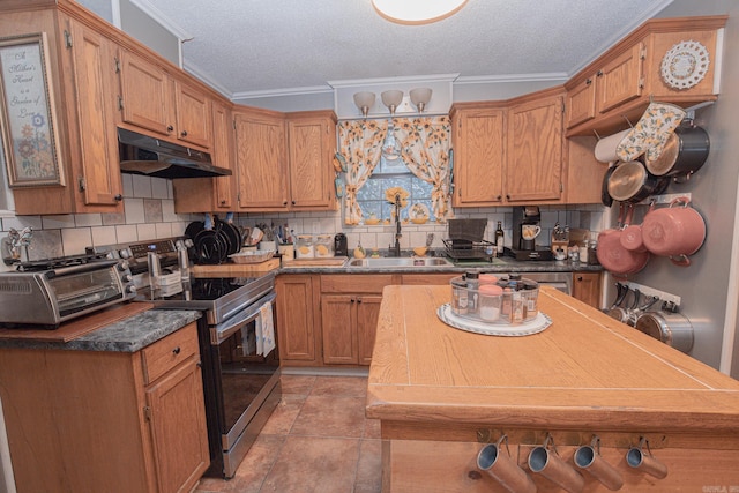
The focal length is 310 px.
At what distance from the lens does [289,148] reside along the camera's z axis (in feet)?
9.14

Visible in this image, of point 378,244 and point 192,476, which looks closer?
point 192,476

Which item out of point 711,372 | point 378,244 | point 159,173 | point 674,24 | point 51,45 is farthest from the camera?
point 378,244

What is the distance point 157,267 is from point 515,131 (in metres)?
2.81

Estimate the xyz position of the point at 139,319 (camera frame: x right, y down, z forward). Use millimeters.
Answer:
(-1021, 322, 1362)

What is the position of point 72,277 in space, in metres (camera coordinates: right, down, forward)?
(-1.24, 0.13, 1.29)

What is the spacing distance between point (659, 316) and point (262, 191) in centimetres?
296

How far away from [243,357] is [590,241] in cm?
268

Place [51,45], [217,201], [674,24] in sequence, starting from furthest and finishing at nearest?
[217,201], [674,24], [51,45]

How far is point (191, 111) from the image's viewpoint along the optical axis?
2115 millimetres

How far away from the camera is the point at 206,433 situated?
155 centimetres

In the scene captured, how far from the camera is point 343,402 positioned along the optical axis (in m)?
2.27

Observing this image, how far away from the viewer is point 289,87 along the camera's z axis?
3033 millimetres

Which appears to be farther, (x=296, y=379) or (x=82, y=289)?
(x=296, y=379)

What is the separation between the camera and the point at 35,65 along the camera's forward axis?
1314mm

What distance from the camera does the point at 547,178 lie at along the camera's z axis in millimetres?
2543

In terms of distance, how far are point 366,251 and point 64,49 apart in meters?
2.39

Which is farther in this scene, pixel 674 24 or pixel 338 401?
pixel 338 401

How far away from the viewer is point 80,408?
121cm

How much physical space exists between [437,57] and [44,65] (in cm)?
245

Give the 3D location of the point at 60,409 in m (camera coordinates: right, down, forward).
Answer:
(-1.23, 0.65, 1.22)

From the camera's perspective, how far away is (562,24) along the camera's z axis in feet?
7.03

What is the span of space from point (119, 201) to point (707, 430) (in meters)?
2.33
